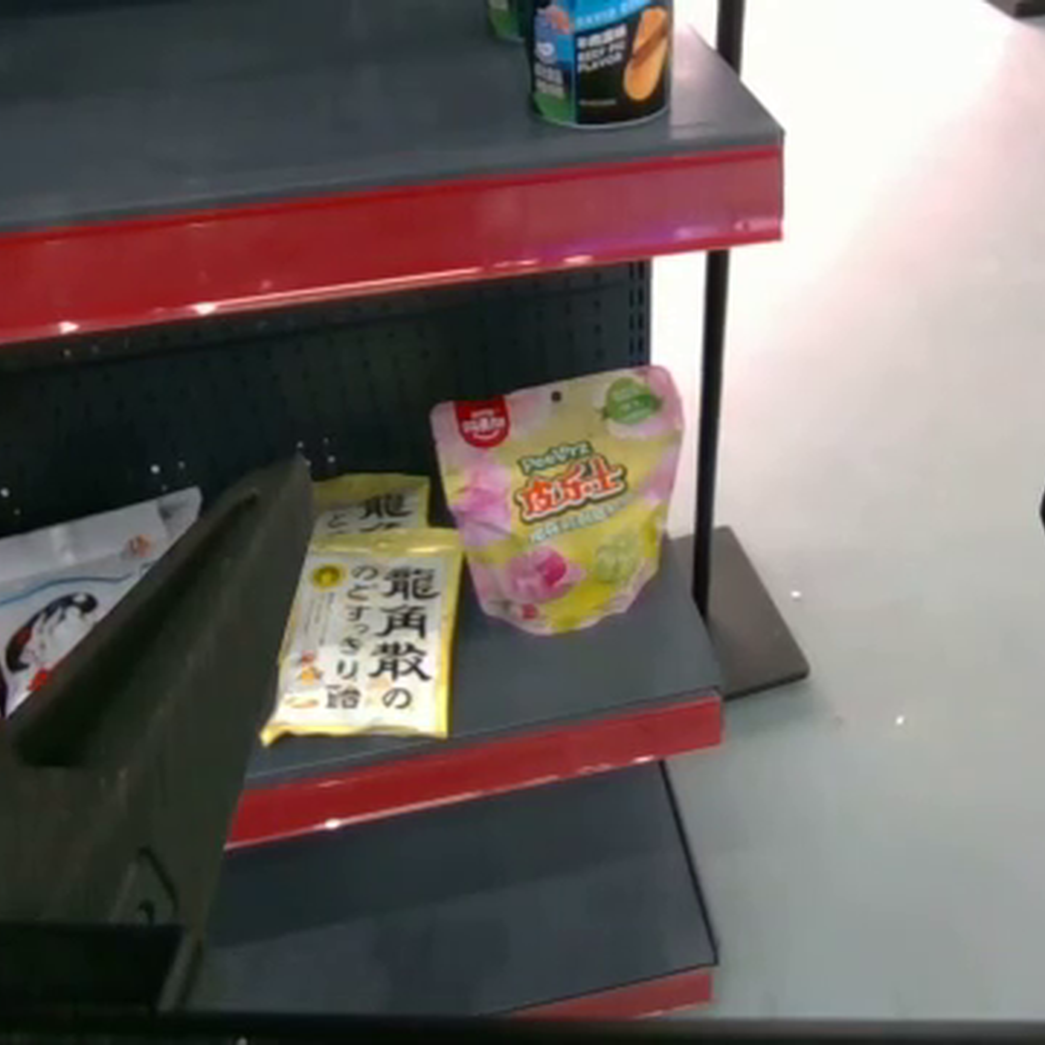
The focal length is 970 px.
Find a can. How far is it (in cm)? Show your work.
Pixel: (599, 47)
Edges: (532, 63), (671, 63)
Span in pixels = 671 − 532 = 139 px
Actual span ≈ 6.1 cm
Distance = focal length × actual span ÷ span in pixels = 970 × 6.1 ÷ 139 = 42.6 cm
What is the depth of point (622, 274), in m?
0.821
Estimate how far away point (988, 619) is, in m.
1.534
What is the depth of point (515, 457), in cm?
66.9
